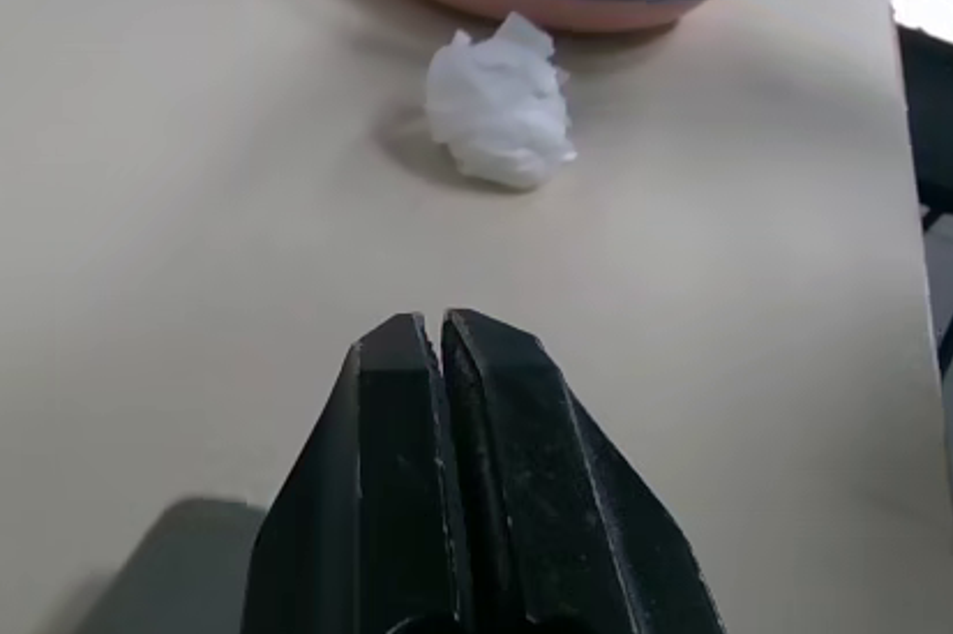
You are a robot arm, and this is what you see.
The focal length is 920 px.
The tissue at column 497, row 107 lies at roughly 28.9 cm from the camera.
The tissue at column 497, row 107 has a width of 4.5 cm.
